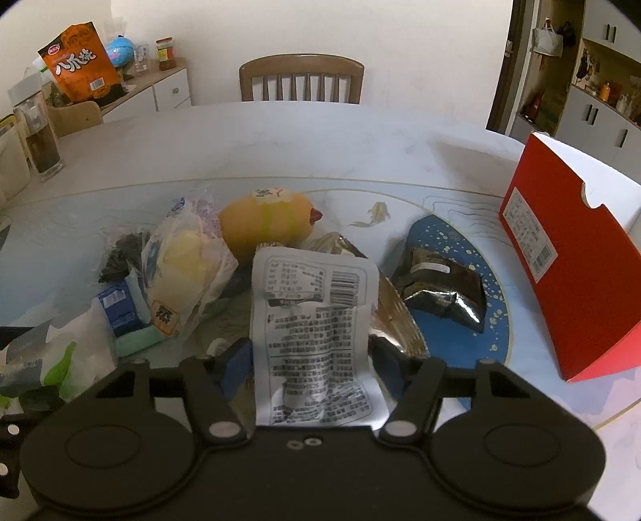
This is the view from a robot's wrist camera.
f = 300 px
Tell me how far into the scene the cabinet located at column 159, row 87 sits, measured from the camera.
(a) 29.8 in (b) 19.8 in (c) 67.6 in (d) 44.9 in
a
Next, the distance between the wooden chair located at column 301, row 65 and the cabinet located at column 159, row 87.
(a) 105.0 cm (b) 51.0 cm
b
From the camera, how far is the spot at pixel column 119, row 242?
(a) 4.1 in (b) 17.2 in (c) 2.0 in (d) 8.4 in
d
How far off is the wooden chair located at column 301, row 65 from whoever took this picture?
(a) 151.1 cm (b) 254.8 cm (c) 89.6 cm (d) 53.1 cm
c
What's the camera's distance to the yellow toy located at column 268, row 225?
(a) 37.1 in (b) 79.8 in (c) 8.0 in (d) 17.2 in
c
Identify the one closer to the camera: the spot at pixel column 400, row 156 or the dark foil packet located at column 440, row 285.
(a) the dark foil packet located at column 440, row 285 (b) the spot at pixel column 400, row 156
a
